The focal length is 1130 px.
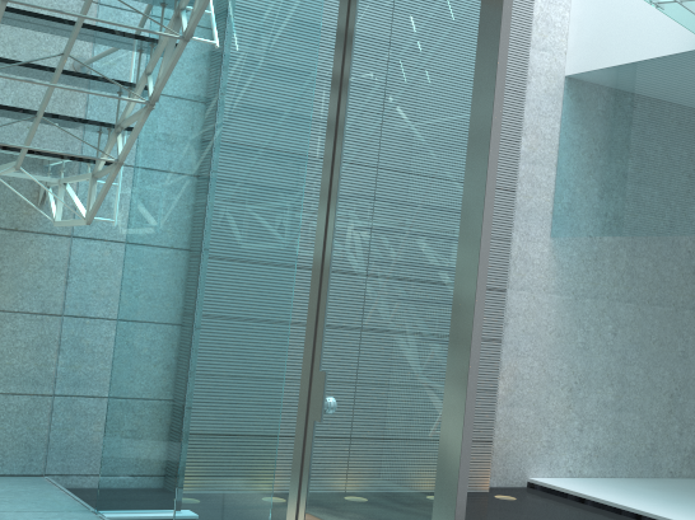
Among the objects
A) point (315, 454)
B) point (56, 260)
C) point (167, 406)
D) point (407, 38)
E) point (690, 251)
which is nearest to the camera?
point (407, 38)

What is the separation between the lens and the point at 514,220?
7.19 m

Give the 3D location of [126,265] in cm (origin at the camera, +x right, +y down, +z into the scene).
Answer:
(-95, 2, 498)

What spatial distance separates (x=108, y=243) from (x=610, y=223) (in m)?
3.12

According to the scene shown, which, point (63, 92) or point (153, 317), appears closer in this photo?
point (153, 317)

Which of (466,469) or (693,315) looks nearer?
(466,469)

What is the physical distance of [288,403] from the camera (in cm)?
342

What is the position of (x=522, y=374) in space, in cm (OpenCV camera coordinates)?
(113, 74, 723)

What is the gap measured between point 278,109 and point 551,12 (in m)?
4.07

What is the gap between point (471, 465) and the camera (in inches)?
268

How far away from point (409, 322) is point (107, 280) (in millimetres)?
2664

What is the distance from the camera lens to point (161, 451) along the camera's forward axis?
171 inches

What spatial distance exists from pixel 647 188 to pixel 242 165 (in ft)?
11.1

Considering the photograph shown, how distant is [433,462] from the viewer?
2.68 metres

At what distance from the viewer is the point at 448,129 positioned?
9.12ft

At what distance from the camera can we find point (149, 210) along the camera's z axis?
4788 millimetres

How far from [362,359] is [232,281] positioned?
989 millimetres

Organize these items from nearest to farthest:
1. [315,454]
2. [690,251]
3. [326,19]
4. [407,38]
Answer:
[407,38] < [315,454] < [326,19] < [690,251]

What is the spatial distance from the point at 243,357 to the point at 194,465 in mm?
530

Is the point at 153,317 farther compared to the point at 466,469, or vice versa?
the point at 153,317

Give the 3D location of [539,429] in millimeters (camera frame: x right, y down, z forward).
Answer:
(1248, 1104, 7292)

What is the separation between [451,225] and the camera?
272 cm

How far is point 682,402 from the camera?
7.89 m
